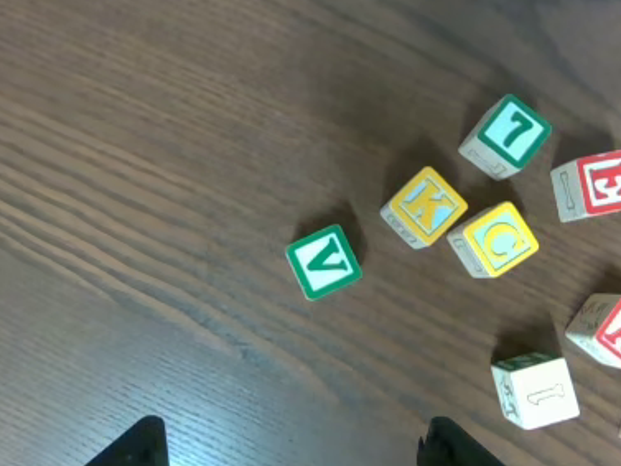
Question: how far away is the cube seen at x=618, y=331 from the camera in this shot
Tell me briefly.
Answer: About 27.3 cm from the camera.

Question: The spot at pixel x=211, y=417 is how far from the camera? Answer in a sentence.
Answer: The camera is 28.9 cm from the spot at pixel x=211, y=417.

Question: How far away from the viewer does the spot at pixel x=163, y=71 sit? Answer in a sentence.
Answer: It's roughly 30.8 cm from the lens.

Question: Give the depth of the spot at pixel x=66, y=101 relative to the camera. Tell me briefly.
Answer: 30.4 cm, roughly.

